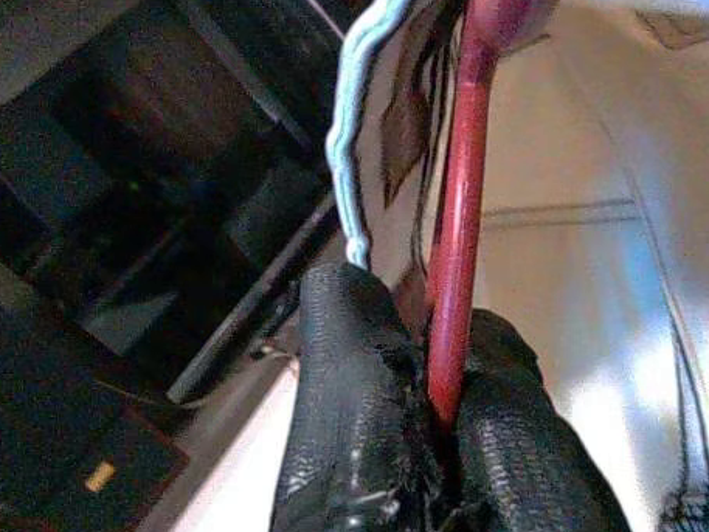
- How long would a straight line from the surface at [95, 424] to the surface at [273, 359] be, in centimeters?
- Around 29.0 centimeters.
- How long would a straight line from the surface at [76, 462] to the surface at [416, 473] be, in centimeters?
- Around 90.5 centimeters.
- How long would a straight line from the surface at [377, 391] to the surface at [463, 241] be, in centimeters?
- Around 1.9 centimeters.
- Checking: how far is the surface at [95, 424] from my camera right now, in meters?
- The depth is 0.866 meters.
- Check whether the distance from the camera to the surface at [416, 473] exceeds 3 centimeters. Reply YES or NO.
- YES.
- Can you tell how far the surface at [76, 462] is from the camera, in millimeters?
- Roughly 847 millimeters.
